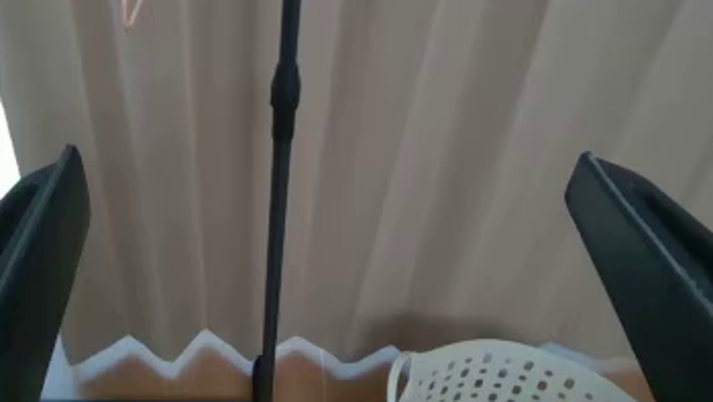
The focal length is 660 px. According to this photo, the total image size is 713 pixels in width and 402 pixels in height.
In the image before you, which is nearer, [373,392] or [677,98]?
[677,98]

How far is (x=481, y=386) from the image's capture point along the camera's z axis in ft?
3.937

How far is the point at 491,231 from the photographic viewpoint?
47.20 inches

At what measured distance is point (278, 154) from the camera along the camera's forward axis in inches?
30.30

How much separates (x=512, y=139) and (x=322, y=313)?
0.544m

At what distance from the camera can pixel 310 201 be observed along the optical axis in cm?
116.4

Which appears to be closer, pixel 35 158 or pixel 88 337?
pixel 35 158

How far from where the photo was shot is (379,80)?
0.995m

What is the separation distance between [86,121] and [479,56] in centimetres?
59.6

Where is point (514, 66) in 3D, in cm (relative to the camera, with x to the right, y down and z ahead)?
(22.7, -19.6, 99.0)

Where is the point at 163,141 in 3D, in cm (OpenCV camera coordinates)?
(-30.1, -9.3, 99.8)

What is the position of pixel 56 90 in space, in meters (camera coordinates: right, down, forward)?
(-0.441, -0.162, 0.918)

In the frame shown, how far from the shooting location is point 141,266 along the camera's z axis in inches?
45.22

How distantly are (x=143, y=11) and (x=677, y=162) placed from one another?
2.956 feet

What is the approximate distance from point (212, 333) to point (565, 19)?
3.033 ft

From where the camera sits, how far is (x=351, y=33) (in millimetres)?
948

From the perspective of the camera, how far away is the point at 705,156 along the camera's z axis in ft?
3.839

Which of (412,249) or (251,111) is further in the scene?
(412,249)

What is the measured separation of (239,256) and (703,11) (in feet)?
2.695

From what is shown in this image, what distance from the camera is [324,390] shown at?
137.7 centimetres

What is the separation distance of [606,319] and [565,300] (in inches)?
4.70
